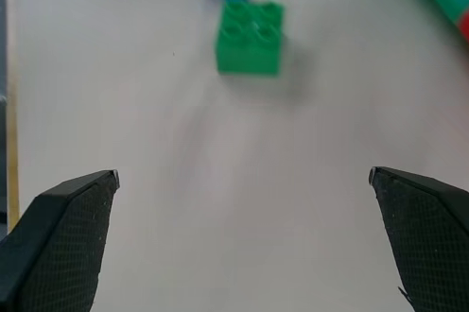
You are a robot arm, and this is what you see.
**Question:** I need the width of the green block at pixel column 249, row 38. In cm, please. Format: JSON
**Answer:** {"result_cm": 3.1}

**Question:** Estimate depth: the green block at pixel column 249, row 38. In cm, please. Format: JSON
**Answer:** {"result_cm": 17.4}

